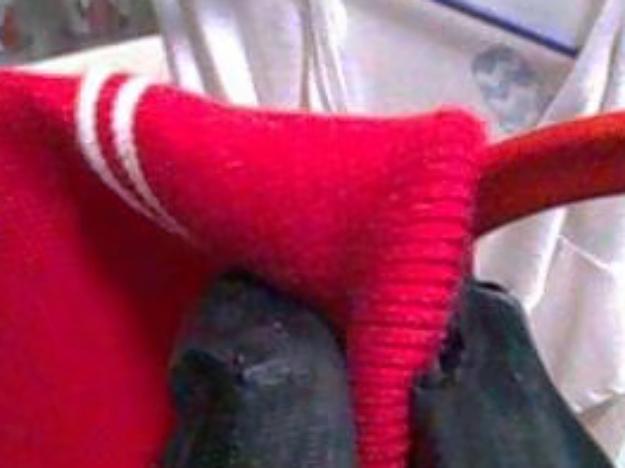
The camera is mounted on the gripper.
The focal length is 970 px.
Determine whether the surface at 253,24 is positioned farther from the camera than the surface at 274,205.
A) No
B) Yes
Answer: B
Determine whether the surface at 412,51 is positioned farther from the camera than the surface at 362,348.
A) Yes
B) No
Answer: A
What's the z-distance of the surface at 412,274 from the camera?
A) 330 mm
B) 151 mm
C) 70 mm
D) 717 mm
Answer: C
